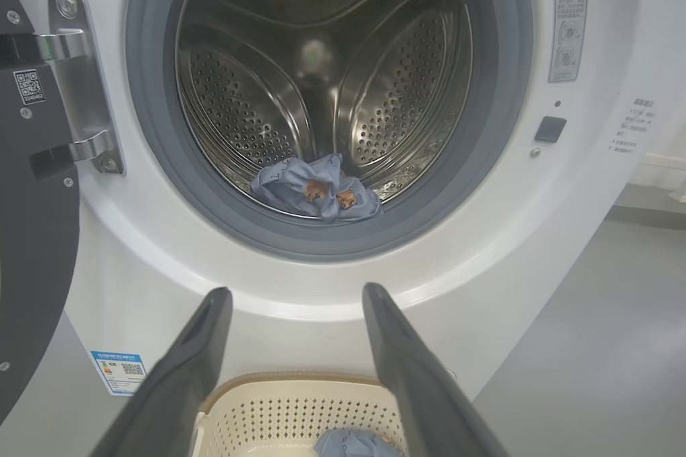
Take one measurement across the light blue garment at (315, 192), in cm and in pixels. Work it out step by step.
Real span ≈ 6.3 cm
Edges: (314, 162), (317, 216)
Apparent span = √((317 - 314)² + (216 - 162)²) = 54 px
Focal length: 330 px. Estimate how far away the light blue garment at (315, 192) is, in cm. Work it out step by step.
Distance = focal length · real span / apparent span = 330 · 6.3 / 54 = 38.5 cm
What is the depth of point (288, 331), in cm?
40.7
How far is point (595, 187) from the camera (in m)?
0.306
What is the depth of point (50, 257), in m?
0.239
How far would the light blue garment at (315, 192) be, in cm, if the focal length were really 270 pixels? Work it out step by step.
Distance = focal length · real span / apparent span = 270 · 6.3 / 54 = 31.5 cm
